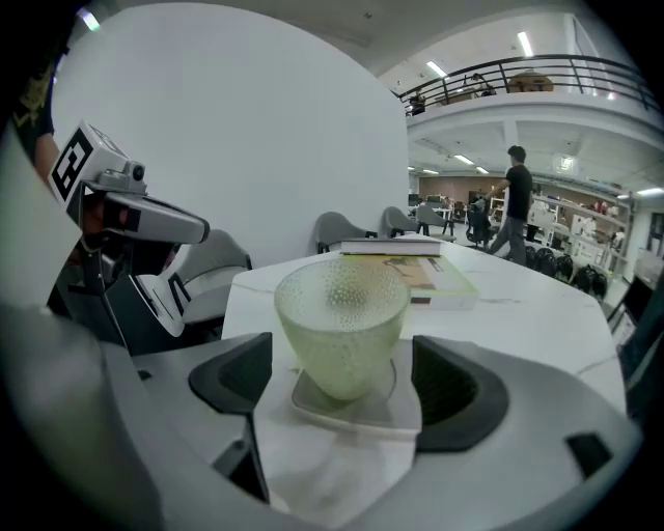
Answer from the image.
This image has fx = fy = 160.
- sensor-to-pixel column 320, row 210 distance: 1.3 m
- sensor-to-pixel column 473, row 299 distance: 0.2 m
- sensor-to-pixel column 276, row 147 distance: 1.0 m
- sensor-to-pixel column 448, row 317 distance: 0.2 m
- sensor-to-pixel column 316, row 194 distance: 1.2 m
- sensor-to-pixel column 414, row 165 distance: 4.5 m
- 3D dist pixel column 473, row 299 to pixel column 276, row 147: 1.3 m
- pixel column 457, row 222 z distance from camera: 4.8 m
